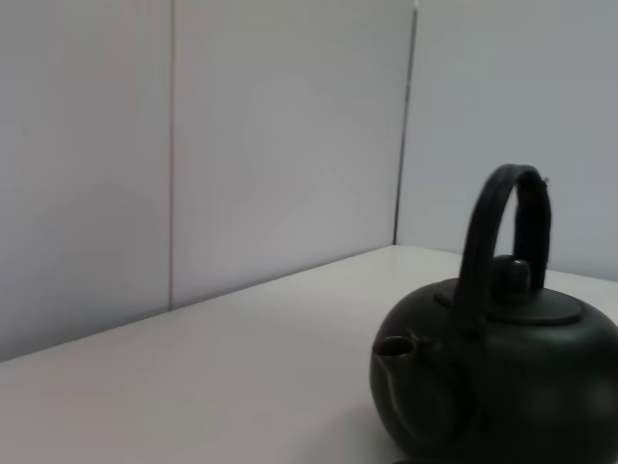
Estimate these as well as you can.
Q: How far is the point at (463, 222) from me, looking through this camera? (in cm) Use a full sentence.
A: From the viewpoint of this photo, the point at (463, 222) is 81.3 centimeters away.
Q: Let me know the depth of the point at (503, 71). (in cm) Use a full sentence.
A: The camera sees the point at (503, 71) at a depth of 75.2 centimeters.
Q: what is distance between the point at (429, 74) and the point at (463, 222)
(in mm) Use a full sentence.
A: The actual distance between the point at (429, 74) and the point at (463, 222) is close to 208 millimeters.
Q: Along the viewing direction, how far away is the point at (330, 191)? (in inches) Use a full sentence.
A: Measured from the camera, the point at (330, 191) is 28.6 inches away.
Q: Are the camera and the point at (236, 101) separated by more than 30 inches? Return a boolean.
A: false
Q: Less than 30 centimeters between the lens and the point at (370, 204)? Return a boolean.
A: false
